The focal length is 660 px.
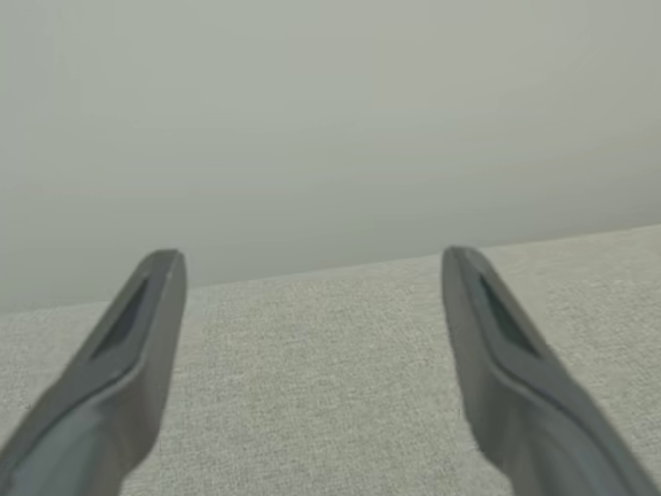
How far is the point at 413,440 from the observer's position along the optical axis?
1.065 ft

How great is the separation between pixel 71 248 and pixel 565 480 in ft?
2.345

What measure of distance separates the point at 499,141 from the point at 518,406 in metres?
0.669

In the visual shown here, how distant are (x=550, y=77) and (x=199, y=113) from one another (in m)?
0.365

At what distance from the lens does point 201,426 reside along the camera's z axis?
34.0cm

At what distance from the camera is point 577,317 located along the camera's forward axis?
41.7 cm

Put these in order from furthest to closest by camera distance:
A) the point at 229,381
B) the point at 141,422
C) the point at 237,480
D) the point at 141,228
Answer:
the point at 141,228, the point at 229,381, the point at 237,480, the point at 141,422

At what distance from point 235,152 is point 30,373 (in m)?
0.353

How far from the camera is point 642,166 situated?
0.753 metres

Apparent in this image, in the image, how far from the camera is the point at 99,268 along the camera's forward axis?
2.397 feet

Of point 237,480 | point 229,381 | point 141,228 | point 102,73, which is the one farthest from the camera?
point 141,228

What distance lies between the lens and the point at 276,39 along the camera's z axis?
633mm

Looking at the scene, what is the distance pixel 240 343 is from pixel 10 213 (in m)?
0.414

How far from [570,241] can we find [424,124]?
217mm

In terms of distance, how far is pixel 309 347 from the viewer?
39.9 centimetres

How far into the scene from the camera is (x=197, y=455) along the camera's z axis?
0.323 meters

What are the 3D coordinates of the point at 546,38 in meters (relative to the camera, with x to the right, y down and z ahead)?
(0.218, -0.213, 0.667)

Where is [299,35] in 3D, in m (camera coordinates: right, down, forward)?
(-0.030, -0.209, 0.634)

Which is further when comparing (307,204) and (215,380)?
(307,204)

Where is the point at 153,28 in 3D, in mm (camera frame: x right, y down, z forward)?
(-169, -212, 613)

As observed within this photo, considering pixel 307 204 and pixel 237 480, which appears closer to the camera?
pixel 237 480

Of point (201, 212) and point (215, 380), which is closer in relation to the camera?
point (215, 380)

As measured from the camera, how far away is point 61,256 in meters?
0.718
